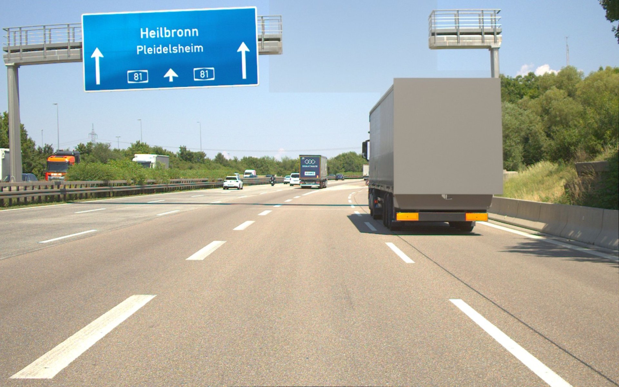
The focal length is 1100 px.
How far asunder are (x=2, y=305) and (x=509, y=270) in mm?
8641

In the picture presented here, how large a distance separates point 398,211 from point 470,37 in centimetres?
2610

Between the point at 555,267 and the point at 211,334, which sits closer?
the point at 211,334

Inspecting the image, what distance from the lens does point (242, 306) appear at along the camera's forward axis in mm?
13002

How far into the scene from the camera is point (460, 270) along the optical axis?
18.3m

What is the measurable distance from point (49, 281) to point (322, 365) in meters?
7.76

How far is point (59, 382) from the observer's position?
8.23m

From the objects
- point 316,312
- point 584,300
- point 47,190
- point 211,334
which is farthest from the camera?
point 47,190

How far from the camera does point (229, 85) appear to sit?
56510mm

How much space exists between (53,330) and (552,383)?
5.06 metres

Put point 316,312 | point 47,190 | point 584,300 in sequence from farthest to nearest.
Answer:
point 47,190 > point 584,300 > point 316,312

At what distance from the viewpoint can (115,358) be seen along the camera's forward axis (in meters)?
9.22

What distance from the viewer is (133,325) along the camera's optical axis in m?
11.3

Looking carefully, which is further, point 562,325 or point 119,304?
point 119,304

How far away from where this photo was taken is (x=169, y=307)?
12.8 meters

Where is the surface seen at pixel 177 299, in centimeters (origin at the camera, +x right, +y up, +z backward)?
(-162, -137, -1381)

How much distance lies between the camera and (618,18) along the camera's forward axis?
2816cm

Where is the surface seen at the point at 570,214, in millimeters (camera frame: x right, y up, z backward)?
(7050, -675, -29605)

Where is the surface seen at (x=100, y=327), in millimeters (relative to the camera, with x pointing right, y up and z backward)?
(-2081, -1380, -11129)

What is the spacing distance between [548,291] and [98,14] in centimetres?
4527

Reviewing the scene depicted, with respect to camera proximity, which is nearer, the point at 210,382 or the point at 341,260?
the point at 210,382

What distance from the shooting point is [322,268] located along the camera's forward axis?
18.6 metres

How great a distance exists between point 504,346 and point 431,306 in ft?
10.4
